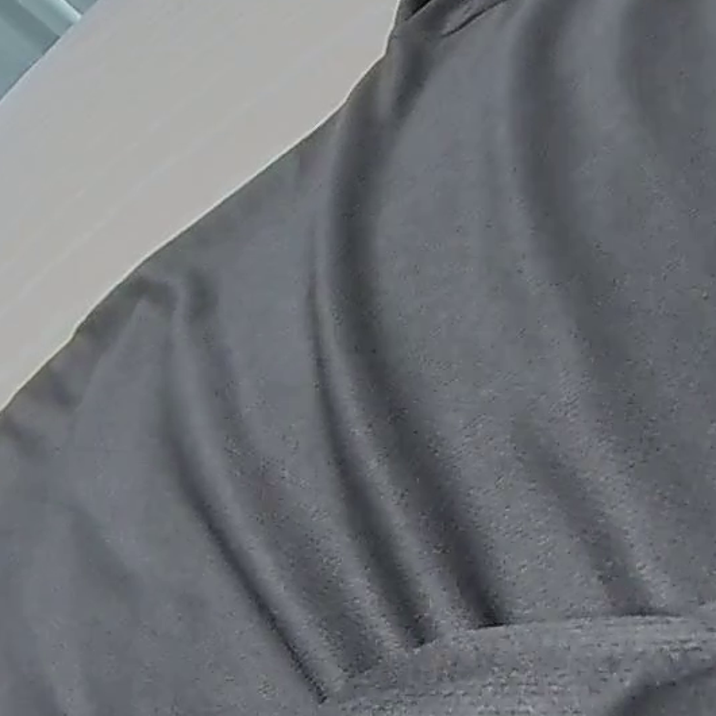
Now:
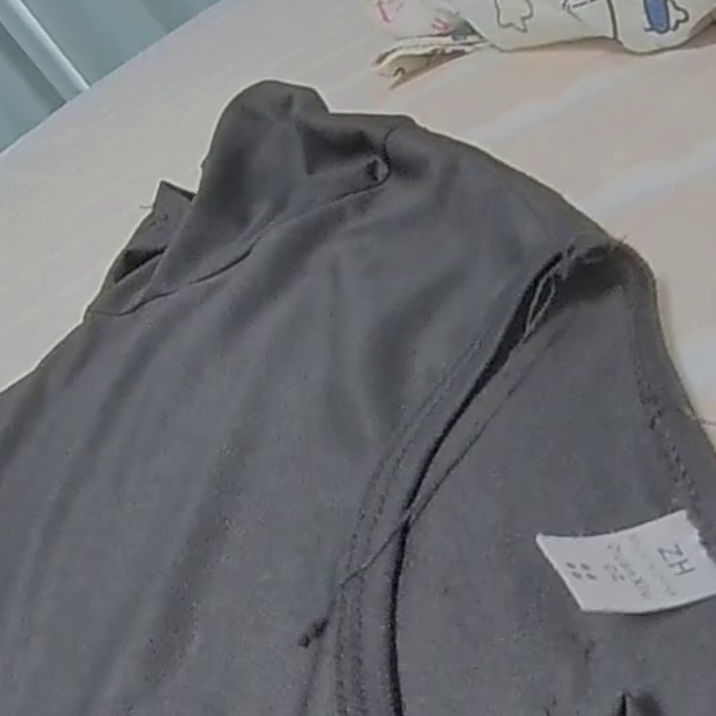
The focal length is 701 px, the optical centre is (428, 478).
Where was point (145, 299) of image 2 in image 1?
[477, 11]
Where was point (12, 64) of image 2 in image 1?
out of view
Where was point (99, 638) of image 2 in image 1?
out of view
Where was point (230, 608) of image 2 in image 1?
out of view
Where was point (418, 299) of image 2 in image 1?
out of view
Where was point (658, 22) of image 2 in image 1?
out of view
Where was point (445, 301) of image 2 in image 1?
out of view
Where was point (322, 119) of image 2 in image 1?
out of view
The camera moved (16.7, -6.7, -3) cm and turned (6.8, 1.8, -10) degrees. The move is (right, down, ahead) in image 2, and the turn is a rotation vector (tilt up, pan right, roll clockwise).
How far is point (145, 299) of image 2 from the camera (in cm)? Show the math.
Same point in image 1: (477, 11)
Lens distortion: too large to triangulate
Depth ≈ 29.3 cm
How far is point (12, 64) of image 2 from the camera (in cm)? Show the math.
Same point in image 1: out of view, so can't triangulate
Depth ≈ 134.6 cm
